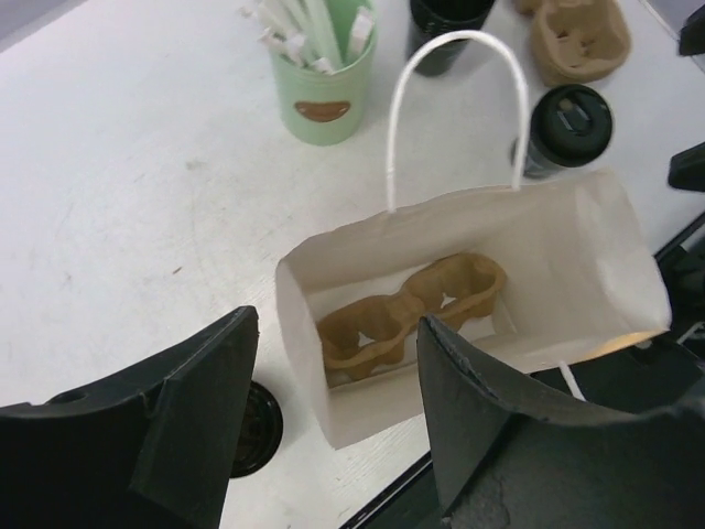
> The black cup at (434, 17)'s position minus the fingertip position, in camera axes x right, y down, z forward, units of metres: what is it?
0.091, -0.274, 0.287
